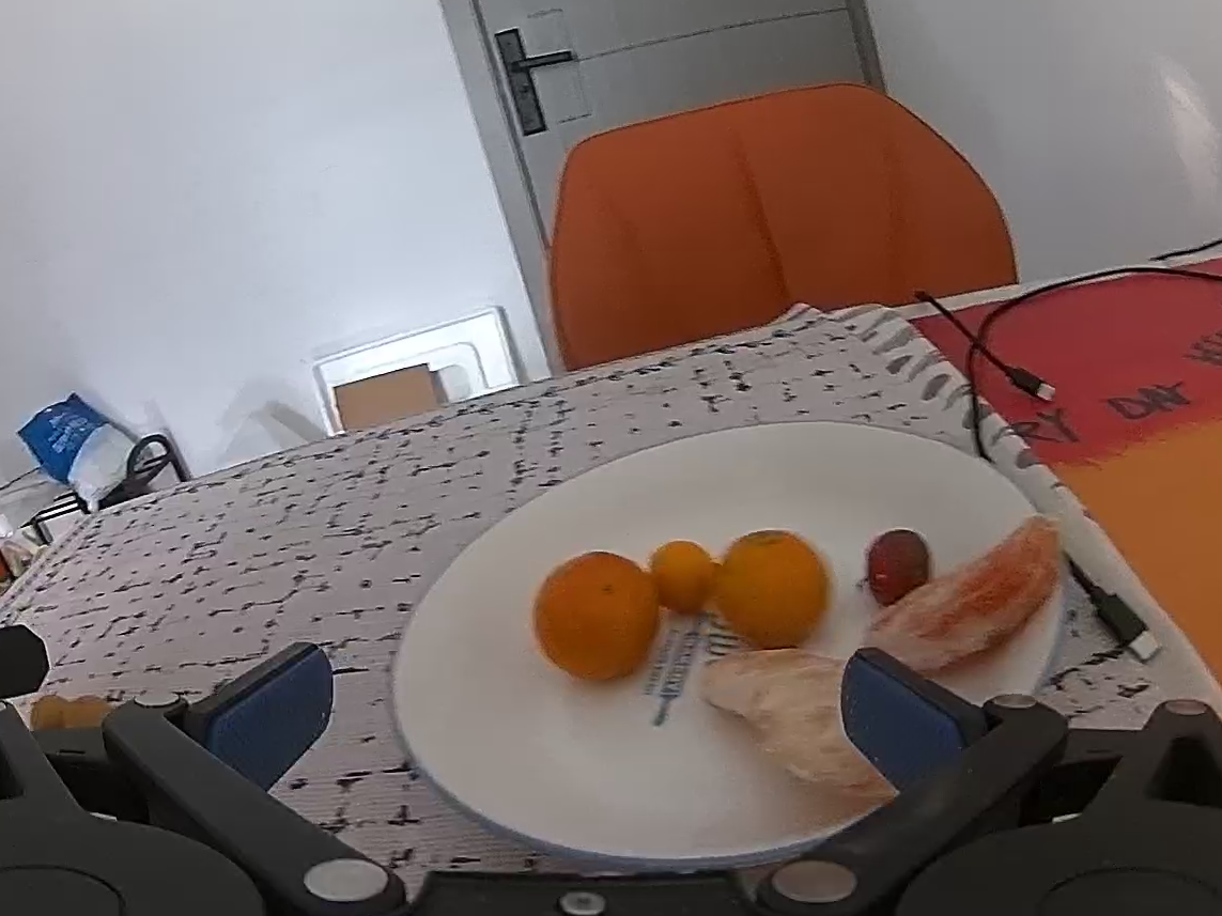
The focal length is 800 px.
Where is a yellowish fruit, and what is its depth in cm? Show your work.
Position in the image: (681, 568)
Edges: (674, 611), (687, 541)
Size in the image = √((687 − 674)² + (611 − 541)²) = 71 px
True size ≈ 2.5 cm
Depth = focal length × true size ÷ size in the image = 800 × 2.5 ÷ 71 = 28.2 cm
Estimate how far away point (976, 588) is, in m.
0.19
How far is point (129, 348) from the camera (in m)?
1.80
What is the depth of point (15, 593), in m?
0.49
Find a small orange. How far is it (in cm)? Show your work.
Position in the image: (599, 611)
Edges: (596, 553), (596, 681)
Size in the image = 681 − 553 = 128 px
True size ≈ 4.2 cm
Depth = focal length × true size ÷ size in the image = 800 × 4.2 ÷ 128 = 26.2 cm
